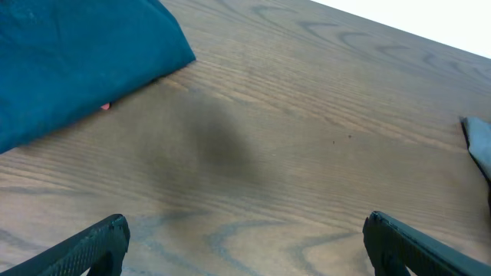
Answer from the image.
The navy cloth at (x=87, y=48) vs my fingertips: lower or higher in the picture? Higher.
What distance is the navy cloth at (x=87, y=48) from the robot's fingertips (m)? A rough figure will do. Approx. 0.32 m.
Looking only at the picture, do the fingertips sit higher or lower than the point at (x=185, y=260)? Higher.
